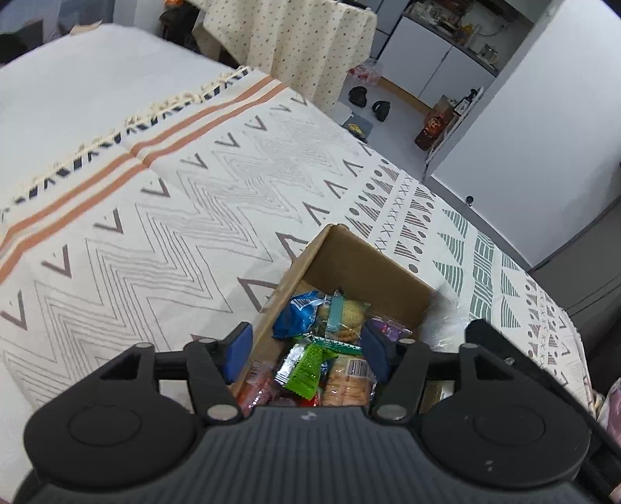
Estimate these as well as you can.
What's the depth to the spot at pixel (x=328, y=233)?
Roughly 10.3 in.

What's the depth to the bed near (x=174, y=216)?
Roughly 12.7 in.

What's the depth to the spot at pixel (x=288, y=68)?
Roughly 25.2 in.

What's the depth to the spot at pixel (x=339, y=172)?
Roughly 19.6 in.

What's the depth to the spot at pixel (x=318, y=221)?
Roughly 16.1 in.

